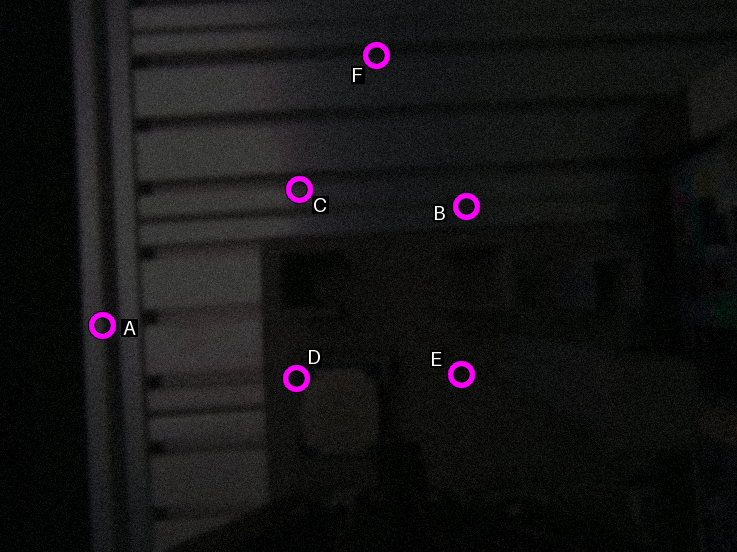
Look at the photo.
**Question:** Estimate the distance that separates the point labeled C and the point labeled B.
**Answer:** 10.4 centimeters

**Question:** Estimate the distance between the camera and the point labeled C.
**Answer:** 29.0 centimeters

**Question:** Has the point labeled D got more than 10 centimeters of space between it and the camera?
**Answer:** yes

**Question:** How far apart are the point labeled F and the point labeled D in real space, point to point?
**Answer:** 20.6 centimeters

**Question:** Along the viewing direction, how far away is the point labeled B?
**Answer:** 29.2 centimeters

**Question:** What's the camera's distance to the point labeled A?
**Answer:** 28.3 centimeters

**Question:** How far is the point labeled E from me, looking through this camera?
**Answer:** 28.0 centimeters

